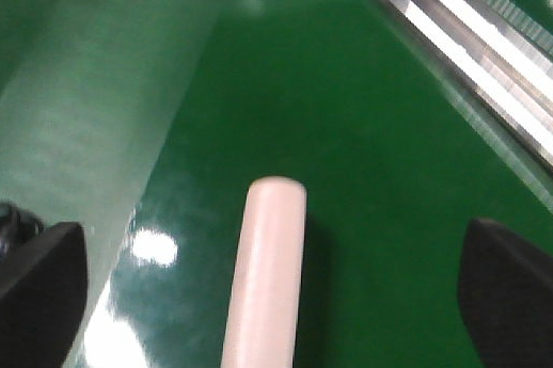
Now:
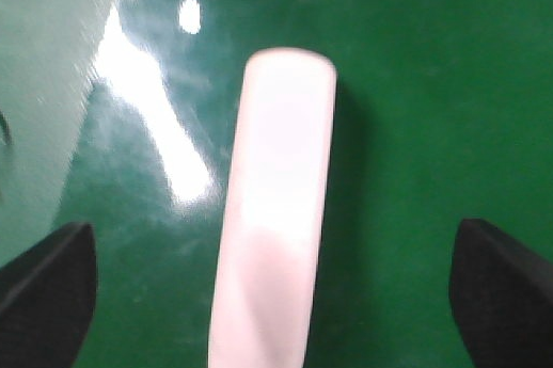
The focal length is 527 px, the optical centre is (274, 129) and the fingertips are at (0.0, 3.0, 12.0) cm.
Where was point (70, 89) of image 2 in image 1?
[115, 225]
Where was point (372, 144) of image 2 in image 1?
[333, 258]
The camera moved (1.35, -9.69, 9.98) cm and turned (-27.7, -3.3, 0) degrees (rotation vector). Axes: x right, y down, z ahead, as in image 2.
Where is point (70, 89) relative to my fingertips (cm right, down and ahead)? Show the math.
In image 1: (115, 225)
Lens distortion: small
With the camera's turn undone = (115, 225) rotated by (27.7, 3.3, 0) degrees = (144, -35)
Parallax in y = -35 - 89 = -124 px
Pixels from centre = -35 - 129 = -164 px
Depth = (focal length · move down - pixels from centre · move ahead) / parallax = (527 · (-9.69) - (-164) · 9.98) / (-124) = (-5106.63 - (-1636.72)) / (-124) = -3469.91 / (-124) = 28.0 cm
Right of the camera = (x - centre x) · depth / focal length = (70 - 274) · 28.0 / 527 = -10.8 cm
Down from the camera = (y - centre y) · depth / focal length = (89 - 129) · 28.0 / 527 = -2.1 cm
Offset = (right, down, depth) - fingertips = (-10.8, -2.1, 28.0) - (0.0, 3.0, 12.0) = (-10.8, -5.1, 16.0) cm
Is that point where the fingertips would close? no
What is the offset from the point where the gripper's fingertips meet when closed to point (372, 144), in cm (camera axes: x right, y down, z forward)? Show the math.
In image 1: (333, 258)
Lens distortion: small
With the camera's turn undone = (333, 258) rotated by (27.7, 3.3, 0) degrees = (365, -2)
Parallax in y = -2 - 144 = -146 px
Pixels from centre = -2 - 129 = -131 px
Depth = (focal length · move down - pixels from centre · move ahead) / parallax = (527 · (-9.69) - (-131) · 9.98) / (-146) = (-5106.63 - (-1307.38)) / (-146) = -3799.25 / (-146) = 26.0 cm
Right of the camera = (x - centre x) · depth / focal length = (372 - 274) · 26.0 / 527 = 4.8 cm
Down from the camera = (y - centre y) · depth / focal length = (144 - 129) · 26.0 / 527 = 0.7 cm
Offset = (right, down, depth) - fingertips = (4.8, 0.7, 26.0) - (0.0, 3.0, 12.0) = (4.8, -2.3, 14.0) cm
Is that point where the fingertips would close? no
